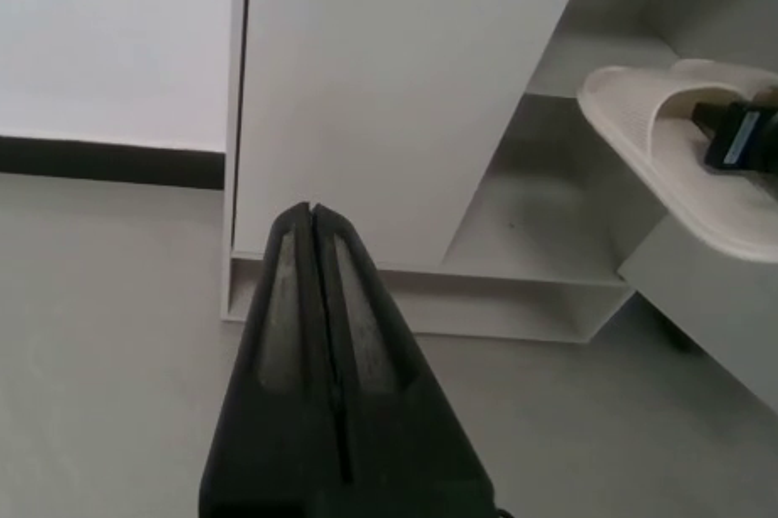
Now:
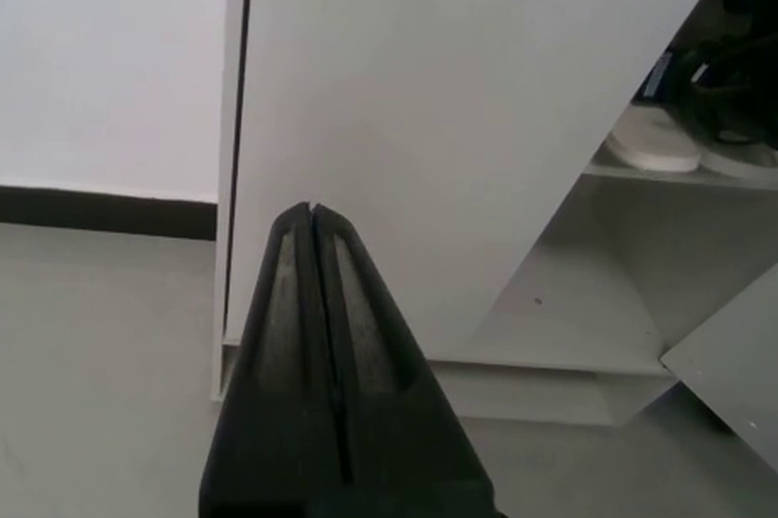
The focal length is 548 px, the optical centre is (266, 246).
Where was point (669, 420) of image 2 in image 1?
[632, 333]
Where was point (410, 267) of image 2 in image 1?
[394, 174]
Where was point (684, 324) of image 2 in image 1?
[634, 238]
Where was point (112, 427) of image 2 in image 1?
[136, 340]
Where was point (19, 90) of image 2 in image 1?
[48, 46]
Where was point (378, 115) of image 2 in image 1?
[363, 31]
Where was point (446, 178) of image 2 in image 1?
[419, 88]
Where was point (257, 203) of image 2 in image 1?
[265, 113]
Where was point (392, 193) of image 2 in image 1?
[376, 103]
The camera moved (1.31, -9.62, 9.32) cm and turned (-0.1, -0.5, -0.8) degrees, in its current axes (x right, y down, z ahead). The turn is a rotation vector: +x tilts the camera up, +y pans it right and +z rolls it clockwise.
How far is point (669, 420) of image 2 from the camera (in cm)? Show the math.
In image 1: (632, 333)
Lens distortion: small
With the camera's turn undone = (632, 333) rotated by (0.1, 0.5, 0.8) degrees = (638, 338)
Disparity in y = 338 − 420 = -82 px
Pixels from centre = 338 − 246 = 92 px
Depth = (focal length × move down − pixels from centre × move ahead) ÷ disparity = (548 × (-9.62) − 92 × 9.32) ÷ (-82) = (-5271.76 − 857.44) ÷ (-82) = -6129.2 ÷ (-82) = 74.7 cm
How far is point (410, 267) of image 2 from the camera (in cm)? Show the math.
In image 1: (394, 174)
Lens distortion: small
With the camera's turn undone = (394, 174) rotated by (0.1, 0.5, 0.8) degrees = (400, 175)
Disparity in y = 175 − 267 = -92 px
Pixels from centre = 175 − 246 = -71 px
Depth = (focal length × move down − pixels from centre × move ahead) ÷ disparity = (548 × (-9.62) − (-71) × 9.32) ÷ (-92) = (-5271.76 − (-661.72)) ÷ (-92) = -4610.04 ÷ (-92) = 50.1 cm
